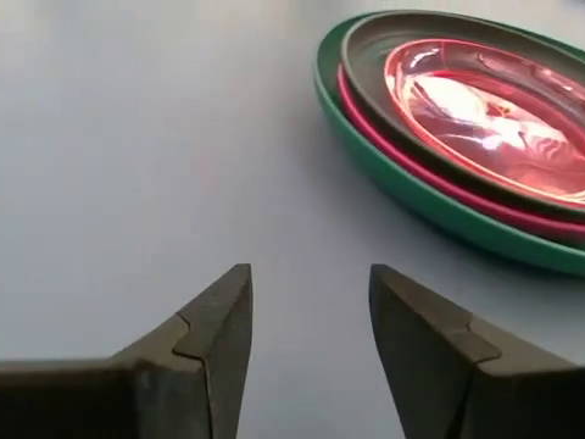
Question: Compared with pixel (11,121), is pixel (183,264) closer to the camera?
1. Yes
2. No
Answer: 1. Yes

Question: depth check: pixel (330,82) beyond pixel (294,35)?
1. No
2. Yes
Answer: 1. No

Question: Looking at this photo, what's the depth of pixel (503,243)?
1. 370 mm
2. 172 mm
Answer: 2. 172 mm

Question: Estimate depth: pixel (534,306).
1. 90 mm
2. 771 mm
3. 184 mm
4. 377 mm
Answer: 3. 184 mm

